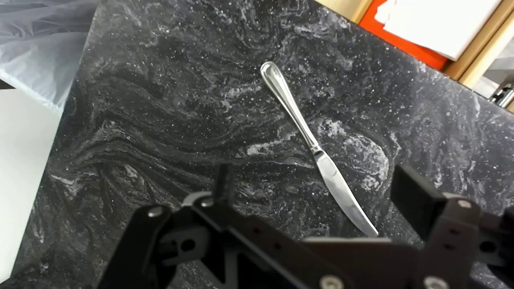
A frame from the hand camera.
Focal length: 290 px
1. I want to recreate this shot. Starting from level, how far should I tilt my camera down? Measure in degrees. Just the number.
71
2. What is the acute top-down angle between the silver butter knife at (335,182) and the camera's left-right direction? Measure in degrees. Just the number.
57
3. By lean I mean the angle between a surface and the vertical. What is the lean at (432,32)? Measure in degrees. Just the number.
79
